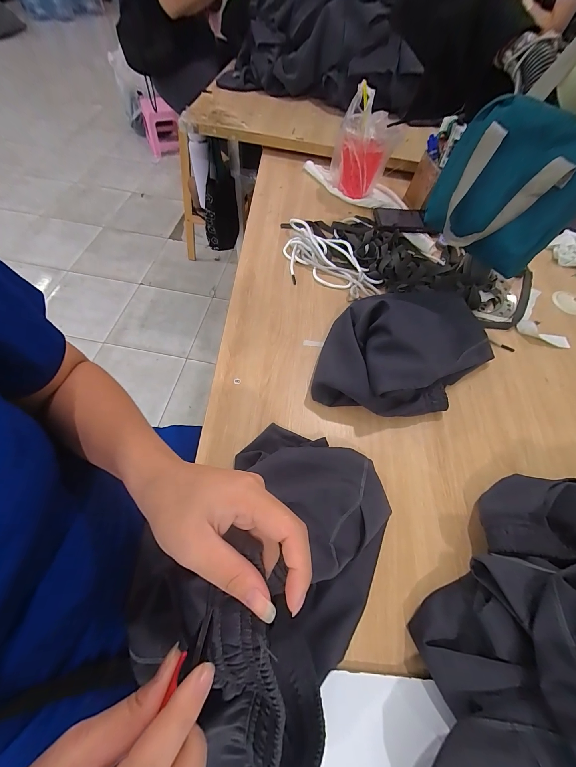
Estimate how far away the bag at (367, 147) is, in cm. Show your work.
Edges: (374, 91), (333, 183)
Real size ≈ 23.6 cm
Size in pixels = √((374 - 333)² + (183 - 91)²) = 101 px
Focal length ≈ 290 px
Distance from the camera = focal length × real size / size in pixels = 290 × 23.6 / 101 = 67.8 cm
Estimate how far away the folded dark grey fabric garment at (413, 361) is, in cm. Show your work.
Edges: (318, 356), (493, 355)
Real size ≈ 28.5 cm
Size in pixels = √((493 - 318)² + (356 - 355)²) = 175 px
Distance from the camera = focal length × real size / size in pixels = 290 × 28.5 / 175 = 47.2 cm
